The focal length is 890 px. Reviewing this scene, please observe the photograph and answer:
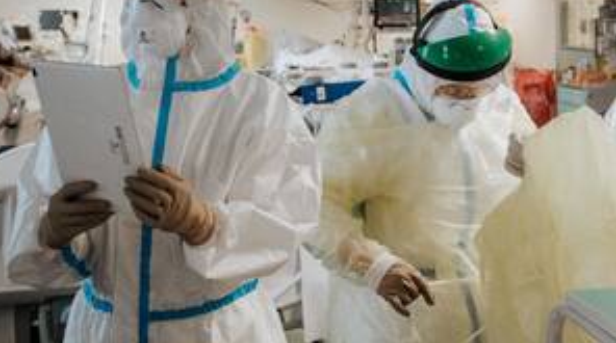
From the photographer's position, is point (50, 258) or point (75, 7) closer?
point (50, 258)

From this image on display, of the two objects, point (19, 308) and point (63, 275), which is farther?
point (19, 308)

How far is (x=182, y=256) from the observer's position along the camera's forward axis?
64.4 inches

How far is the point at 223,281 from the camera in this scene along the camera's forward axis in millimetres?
1638

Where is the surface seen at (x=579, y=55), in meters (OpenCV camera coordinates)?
(2.72, -1.16, 8.67)

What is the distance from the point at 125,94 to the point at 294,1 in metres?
10.2

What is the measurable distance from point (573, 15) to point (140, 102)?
7.96 m

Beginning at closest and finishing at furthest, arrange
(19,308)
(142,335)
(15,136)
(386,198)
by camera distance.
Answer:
(142,335)
(386,198)
(19,308)
(15,136)

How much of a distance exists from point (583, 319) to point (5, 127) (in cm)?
428

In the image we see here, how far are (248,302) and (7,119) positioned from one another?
3428 millimetres

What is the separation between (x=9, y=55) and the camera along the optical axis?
5.00 m

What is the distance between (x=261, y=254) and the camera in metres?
1.59

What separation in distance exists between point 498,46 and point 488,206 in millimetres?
369

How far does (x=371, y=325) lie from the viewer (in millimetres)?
1973

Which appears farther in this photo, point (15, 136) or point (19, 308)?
point (15, 136)

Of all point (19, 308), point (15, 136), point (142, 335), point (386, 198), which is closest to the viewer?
point (142, 335)

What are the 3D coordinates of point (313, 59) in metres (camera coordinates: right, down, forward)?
(0.04, -0.77, 6.01)

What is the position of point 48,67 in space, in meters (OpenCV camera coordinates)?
(-0.37, -0.15, 1.29)

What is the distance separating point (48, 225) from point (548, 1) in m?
8.50

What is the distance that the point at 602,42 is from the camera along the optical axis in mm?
7795

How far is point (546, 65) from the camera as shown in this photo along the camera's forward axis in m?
9.35

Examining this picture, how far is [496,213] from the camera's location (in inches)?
67.9

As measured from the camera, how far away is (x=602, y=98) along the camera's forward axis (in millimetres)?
6673
